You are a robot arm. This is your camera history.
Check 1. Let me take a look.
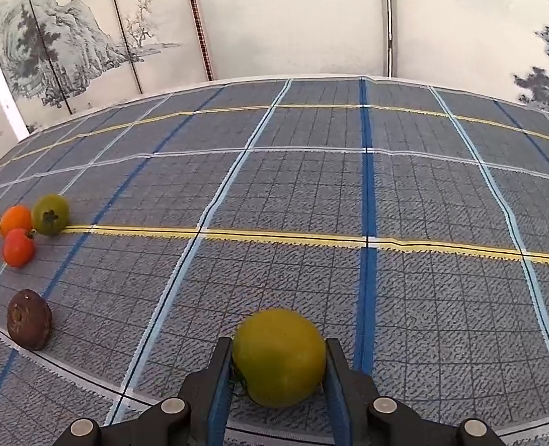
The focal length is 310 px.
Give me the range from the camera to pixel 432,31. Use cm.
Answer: 56.8
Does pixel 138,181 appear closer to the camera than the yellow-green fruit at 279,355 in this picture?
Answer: No
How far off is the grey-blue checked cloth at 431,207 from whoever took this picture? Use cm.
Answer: 19.1
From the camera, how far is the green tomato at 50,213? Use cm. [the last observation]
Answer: 21.5
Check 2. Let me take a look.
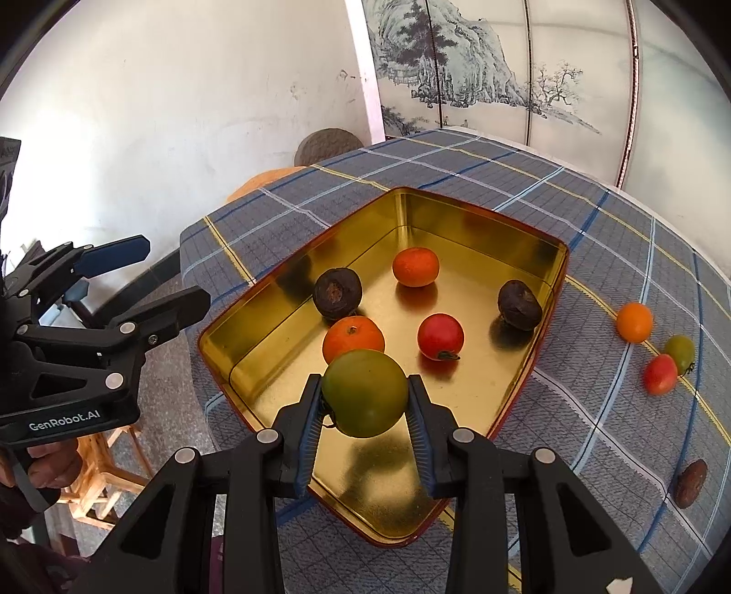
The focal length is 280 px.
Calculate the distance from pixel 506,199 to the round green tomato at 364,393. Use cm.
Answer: 34.3
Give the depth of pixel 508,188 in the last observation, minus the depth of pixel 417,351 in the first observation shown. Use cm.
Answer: 22.3
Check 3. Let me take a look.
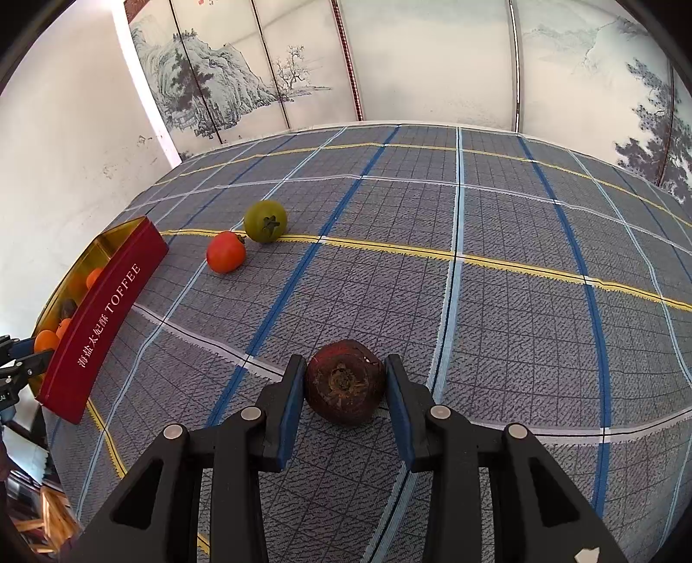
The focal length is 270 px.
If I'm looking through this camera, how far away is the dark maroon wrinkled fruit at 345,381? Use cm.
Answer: 10.4
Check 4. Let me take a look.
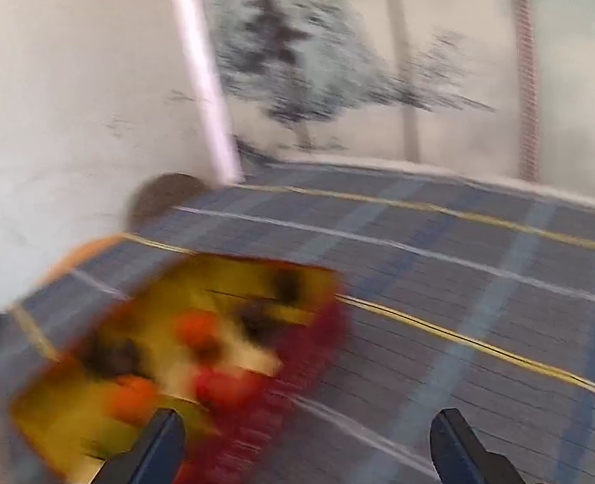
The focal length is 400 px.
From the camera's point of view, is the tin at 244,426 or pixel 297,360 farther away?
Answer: pixel 297,360
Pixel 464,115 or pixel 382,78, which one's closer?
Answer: pixel 464,115
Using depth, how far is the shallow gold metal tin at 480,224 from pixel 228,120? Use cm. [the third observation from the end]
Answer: 156.0
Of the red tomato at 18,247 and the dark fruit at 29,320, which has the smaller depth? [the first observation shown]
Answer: dark fruit
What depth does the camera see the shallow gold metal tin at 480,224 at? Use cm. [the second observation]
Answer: 23.3
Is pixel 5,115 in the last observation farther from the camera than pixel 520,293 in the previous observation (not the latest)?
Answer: Yes
